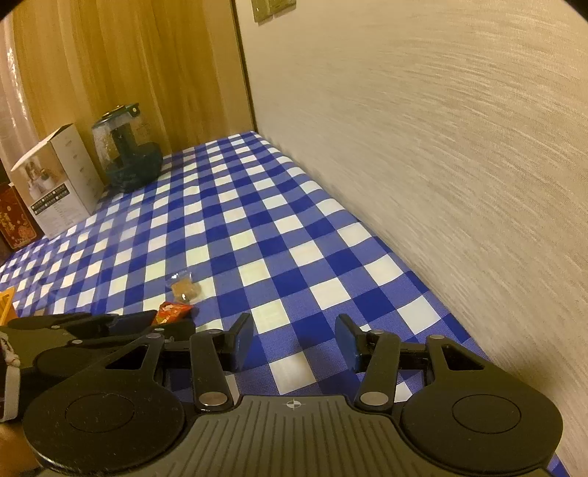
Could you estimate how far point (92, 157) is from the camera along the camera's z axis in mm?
473

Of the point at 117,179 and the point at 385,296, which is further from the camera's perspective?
the point at 117,179

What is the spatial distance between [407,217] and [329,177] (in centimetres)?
15.0

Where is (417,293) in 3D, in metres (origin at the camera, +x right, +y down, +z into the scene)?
(0.105, 0.033, 0.215)

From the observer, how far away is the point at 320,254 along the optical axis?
0.883 ft

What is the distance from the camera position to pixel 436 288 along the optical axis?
0.701ft

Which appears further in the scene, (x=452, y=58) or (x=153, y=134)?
(x=153, y=134)

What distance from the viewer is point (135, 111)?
0.387m

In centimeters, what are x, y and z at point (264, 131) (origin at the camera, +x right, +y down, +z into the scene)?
(-6.0, -26.4, 54.7)

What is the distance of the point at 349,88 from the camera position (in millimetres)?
223

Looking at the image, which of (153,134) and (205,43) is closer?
(205,43)

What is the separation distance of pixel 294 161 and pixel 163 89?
1.115ft

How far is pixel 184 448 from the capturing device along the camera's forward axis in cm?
4.0

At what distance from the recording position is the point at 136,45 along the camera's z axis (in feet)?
1.218

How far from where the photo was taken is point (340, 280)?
0.791 feet

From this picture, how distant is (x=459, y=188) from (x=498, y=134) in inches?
2.01

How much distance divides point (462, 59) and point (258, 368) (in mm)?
246

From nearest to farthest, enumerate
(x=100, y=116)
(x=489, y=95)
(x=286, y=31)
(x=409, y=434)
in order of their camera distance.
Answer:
(x=409, y=434) → (x=489, y=95) → (x=286, y=31) → (x=100, y=116)

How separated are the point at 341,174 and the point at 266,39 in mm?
273

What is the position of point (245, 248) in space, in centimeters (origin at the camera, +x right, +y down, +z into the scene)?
(-5.1, -0.6, 29.3)

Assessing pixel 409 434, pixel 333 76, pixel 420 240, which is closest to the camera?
pixel 409 434

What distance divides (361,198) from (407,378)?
192mm

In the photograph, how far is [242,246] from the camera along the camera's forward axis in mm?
296
